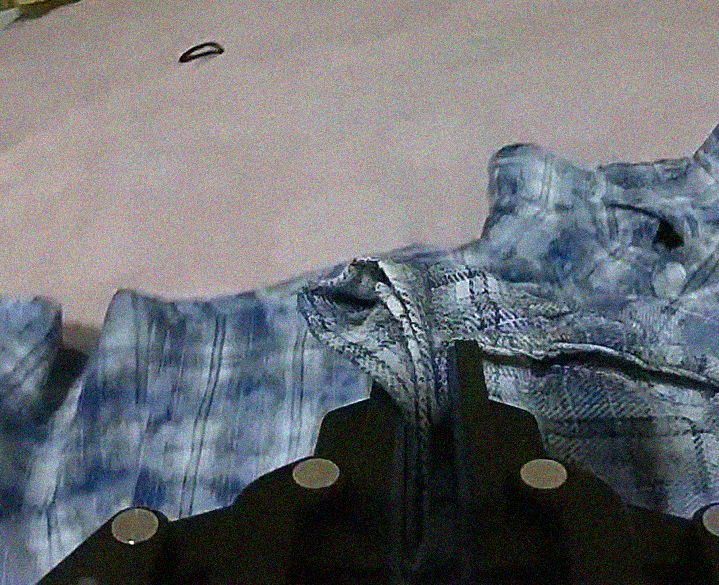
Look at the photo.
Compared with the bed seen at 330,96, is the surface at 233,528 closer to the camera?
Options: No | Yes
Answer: Yes
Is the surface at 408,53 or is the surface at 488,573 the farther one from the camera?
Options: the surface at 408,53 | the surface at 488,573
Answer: the surface at 408,53
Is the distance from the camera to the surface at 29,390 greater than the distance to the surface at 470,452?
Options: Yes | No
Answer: Yes
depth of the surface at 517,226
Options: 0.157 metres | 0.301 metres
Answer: 0.301 metres
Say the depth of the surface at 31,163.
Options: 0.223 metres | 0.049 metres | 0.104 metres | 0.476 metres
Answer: 0.476 metres
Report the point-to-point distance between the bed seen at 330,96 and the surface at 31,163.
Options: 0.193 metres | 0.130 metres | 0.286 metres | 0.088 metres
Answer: 0.286 metres
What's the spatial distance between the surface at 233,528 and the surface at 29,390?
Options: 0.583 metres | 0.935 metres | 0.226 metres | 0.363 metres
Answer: 0.226 metres
